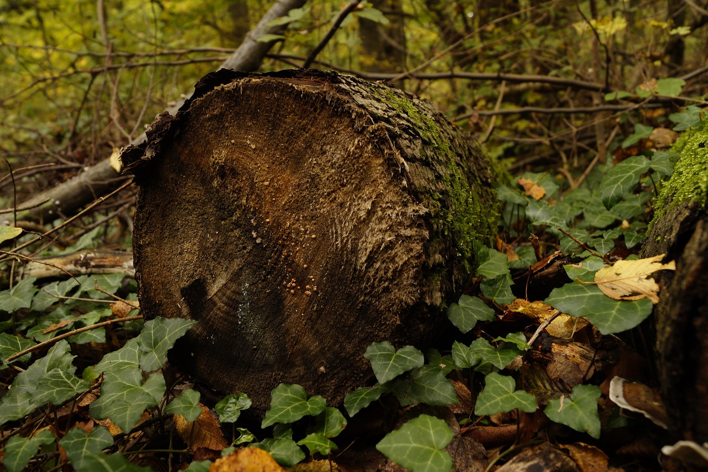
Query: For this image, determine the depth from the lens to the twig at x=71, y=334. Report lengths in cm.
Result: 52.4 centimetres.
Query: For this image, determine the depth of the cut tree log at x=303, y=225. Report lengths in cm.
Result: 43.4 centimetres.
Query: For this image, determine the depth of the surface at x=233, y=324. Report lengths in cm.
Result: 46.3 centimetres.
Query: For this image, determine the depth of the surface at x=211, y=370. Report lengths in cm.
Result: 47.6 centimetres.
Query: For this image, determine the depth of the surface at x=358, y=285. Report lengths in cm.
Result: 40.9 centimetres.
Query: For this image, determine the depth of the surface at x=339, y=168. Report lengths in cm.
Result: 41.4 centimetres.
